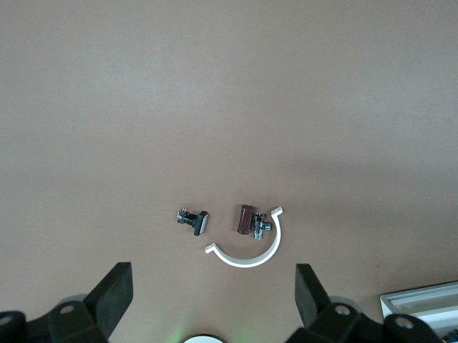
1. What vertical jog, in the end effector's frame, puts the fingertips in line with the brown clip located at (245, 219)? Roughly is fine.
Down by 0.07 metres.
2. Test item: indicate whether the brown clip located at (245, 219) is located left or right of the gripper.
Right.
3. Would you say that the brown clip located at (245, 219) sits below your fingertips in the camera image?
No.
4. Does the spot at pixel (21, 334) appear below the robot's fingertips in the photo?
Yes.
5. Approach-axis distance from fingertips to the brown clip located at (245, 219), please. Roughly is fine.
Around 0.44 metres.
